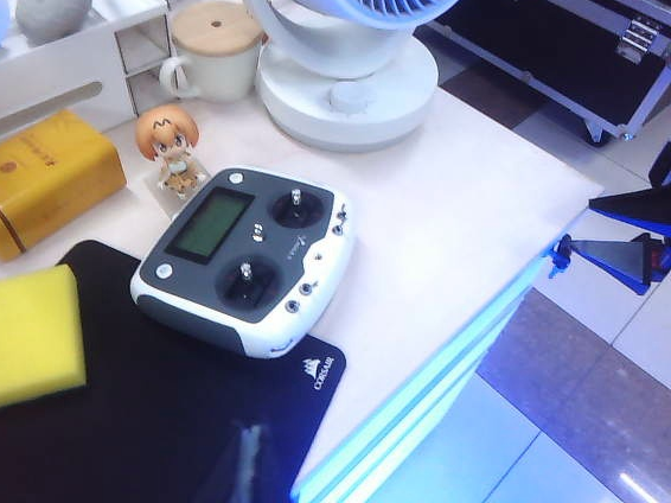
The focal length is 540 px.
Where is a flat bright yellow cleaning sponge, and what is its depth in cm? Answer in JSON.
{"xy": [26, 336], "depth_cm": 40.8}
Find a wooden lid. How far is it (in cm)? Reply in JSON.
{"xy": [215, 52], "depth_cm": 58.0}
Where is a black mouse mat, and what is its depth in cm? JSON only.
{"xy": [127, 433], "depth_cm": 39.6}
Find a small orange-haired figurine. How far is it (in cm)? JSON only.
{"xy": [171, 146], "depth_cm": 48.9}
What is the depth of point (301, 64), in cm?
57.5
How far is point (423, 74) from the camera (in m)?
0.616
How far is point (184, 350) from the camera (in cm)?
43.8
